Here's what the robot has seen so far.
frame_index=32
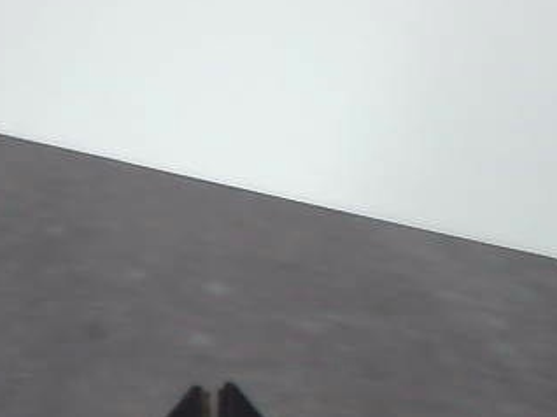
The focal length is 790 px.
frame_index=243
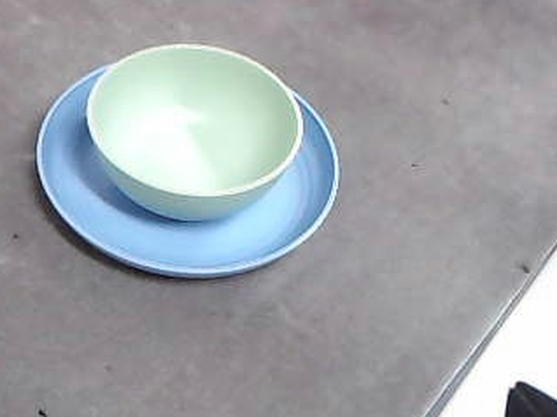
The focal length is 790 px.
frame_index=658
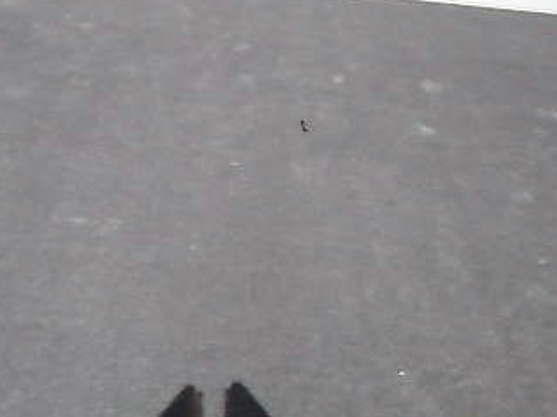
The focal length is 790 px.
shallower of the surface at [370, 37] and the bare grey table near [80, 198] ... the bare grey table near [80, 198]
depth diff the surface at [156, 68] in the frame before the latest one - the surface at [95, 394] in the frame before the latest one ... 10.9 centimetres
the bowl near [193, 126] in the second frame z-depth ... 55.6 centimetres
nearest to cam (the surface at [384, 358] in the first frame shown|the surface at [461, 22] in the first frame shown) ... the surface at [384, 358] in the first frame shown
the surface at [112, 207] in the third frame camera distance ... 38.0 centimetres
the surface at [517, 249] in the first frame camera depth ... 90.2 centimetres
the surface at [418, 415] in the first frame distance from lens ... 56.9 centimetres
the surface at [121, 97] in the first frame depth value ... 73.0 centimetres
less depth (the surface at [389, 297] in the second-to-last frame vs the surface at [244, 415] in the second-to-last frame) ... the surface at [244, 415] in the second-to-last frame
